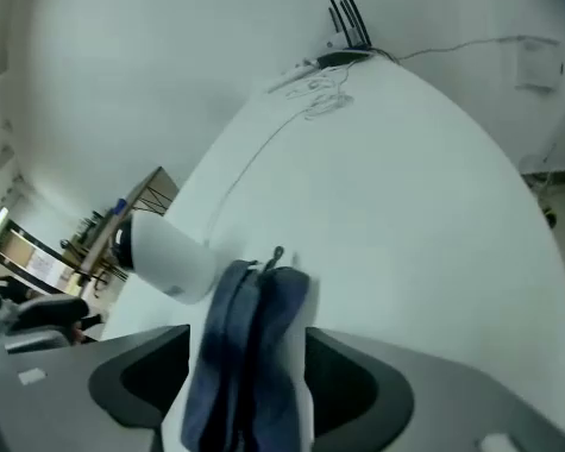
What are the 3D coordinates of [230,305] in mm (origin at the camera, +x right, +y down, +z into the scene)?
(-31, 48, 97)

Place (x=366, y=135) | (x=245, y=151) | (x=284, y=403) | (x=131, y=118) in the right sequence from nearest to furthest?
(x=284, y=403), (x=366, y=135), (x=245, y=151), (x=131, y=118)

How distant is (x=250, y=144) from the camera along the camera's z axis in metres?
0.38

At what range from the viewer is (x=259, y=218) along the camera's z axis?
20.8 cm

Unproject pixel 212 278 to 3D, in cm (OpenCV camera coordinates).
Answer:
(-7.8, 5.9, 18.3)

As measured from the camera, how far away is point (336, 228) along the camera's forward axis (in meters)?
0.15

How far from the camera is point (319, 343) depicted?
68mm

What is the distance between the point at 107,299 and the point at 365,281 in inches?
124.00

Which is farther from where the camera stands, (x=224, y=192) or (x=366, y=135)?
(x=224, y=192)

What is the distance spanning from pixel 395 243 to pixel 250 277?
106 millimetres

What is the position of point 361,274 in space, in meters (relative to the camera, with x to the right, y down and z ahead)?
(0.056, 0.033, 0.120)

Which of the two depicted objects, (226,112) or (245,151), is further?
(226,112)

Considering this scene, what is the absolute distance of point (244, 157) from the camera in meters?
0.35

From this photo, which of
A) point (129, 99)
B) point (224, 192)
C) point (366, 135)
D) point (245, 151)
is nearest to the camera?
point (366, 135)

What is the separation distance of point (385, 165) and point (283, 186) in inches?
4.68

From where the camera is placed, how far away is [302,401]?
7.4cm

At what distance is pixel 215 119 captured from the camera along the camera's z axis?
902 mm

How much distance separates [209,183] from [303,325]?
13.09 inches

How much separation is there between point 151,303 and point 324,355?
24.4 cm

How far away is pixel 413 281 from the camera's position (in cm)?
10.2

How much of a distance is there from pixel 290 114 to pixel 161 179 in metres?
1.35

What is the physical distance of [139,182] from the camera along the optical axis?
1315 millimetres
